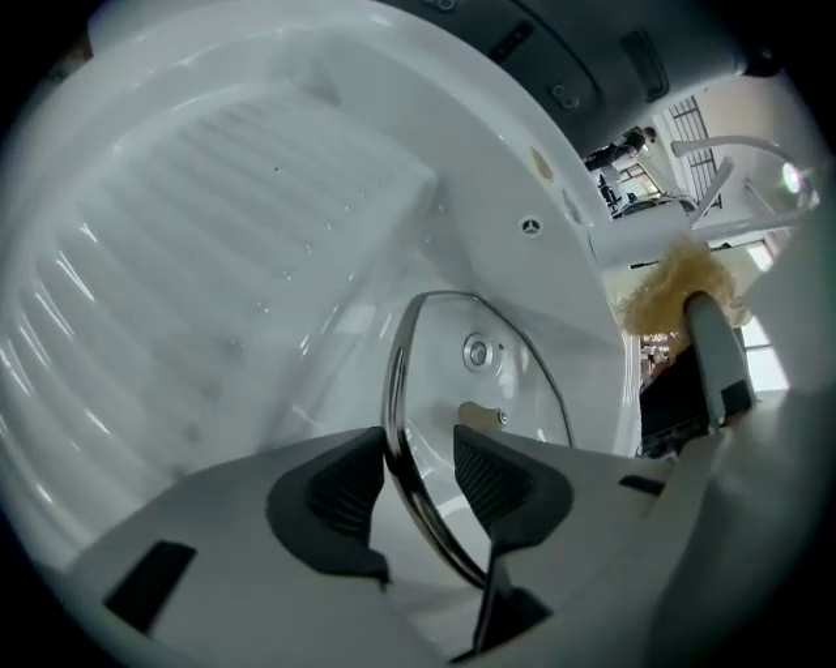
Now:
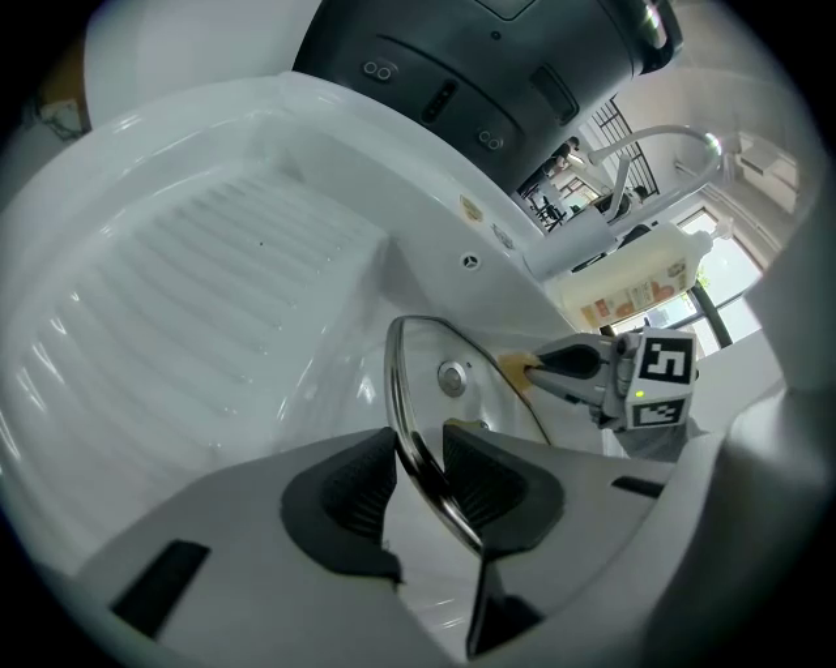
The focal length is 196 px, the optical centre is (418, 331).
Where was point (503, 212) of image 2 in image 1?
[575, 178]
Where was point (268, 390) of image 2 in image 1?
[265, 363]
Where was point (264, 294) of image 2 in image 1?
[271, 232]
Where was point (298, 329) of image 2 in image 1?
[311, 282]
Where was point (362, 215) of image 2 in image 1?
[409, 150]
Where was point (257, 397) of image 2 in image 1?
[251, 371]
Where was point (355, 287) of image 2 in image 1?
[393, 234]
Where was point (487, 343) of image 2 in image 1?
[526, 324]
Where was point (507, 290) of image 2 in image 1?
[563, 269]
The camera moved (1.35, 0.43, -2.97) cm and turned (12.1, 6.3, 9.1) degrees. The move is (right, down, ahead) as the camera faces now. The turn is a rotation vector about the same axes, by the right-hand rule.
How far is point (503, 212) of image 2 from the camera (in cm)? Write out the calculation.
Match in image 1: (575, 178)
Lens distortion: too large to triangulate
Estimated depth ≈ 24.1 cm
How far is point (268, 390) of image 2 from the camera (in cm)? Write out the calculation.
Match in image 1: (265, 363)
Lens distortion: too large to triangulate
Estimated depth ≈ 8.1 cm
